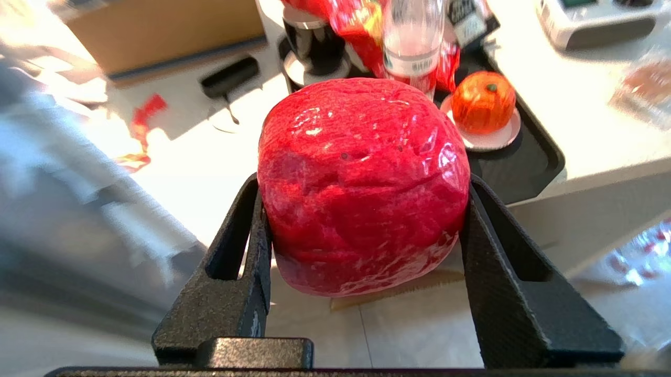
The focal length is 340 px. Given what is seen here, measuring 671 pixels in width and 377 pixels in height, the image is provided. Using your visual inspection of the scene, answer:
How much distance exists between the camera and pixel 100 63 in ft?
1.746

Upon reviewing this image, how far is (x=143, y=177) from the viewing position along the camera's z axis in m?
0.482

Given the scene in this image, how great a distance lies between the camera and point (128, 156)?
0.508m
